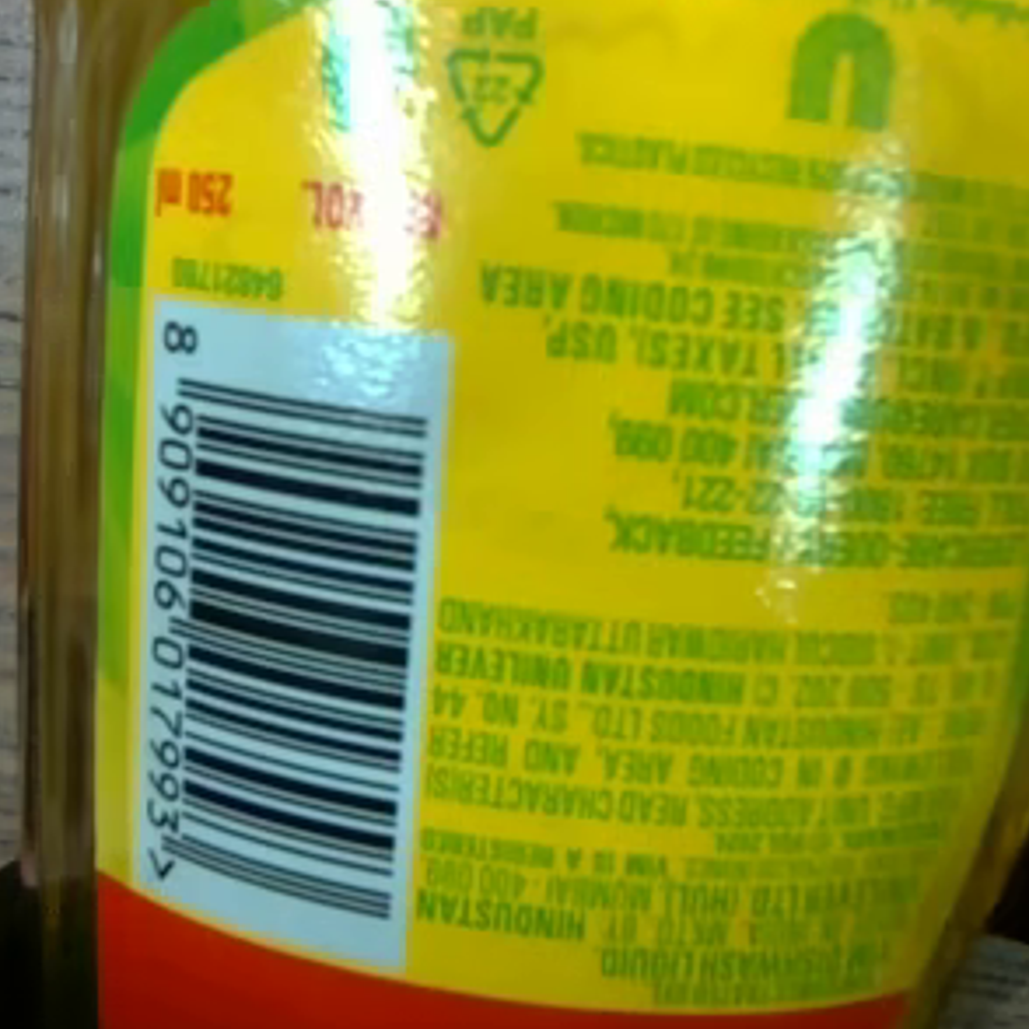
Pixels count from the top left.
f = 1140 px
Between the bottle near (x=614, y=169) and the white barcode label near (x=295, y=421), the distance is 2.1 cm.
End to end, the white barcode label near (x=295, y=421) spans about 3.4 cm.
